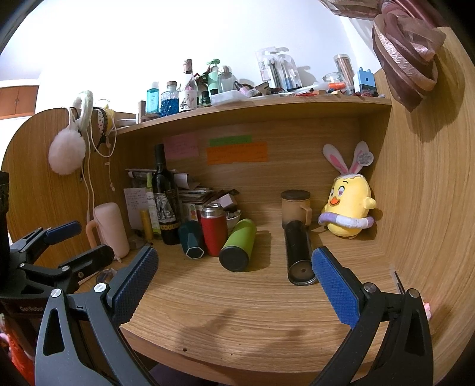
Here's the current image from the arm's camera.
**What translation vector, in mm, points from the camera to the lid? Axes: x forward, y left, z up.**
(516, -181, 8)

**Estimate the offset from the camera to the red flask in mm, expressed along x forward, y left, z up.**
(422, 48, -74)

